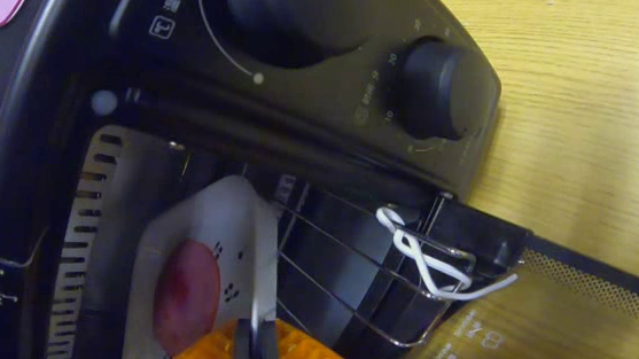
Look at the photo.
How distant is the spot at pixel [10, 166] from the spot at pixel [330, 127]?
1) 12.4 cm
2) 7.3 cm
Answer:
2
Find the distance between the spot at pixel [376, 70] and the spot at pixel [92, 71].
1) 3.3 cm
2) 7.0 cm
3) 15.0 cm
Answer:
2
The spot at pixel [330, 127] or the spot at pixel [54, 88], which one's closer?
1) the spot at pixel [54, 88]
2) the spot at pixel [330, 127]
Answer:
1
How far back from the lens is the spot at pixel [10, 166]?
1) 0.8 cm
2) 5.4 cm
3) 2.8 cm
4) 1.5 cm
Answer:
2
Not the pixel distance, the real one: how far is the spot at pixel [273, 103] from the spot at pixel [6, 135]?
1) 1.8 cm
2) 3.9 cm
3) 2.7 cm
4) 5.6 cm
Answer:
4
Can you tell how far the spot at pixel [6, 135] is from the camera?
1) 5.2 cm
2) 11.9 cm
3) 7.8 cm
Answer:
1
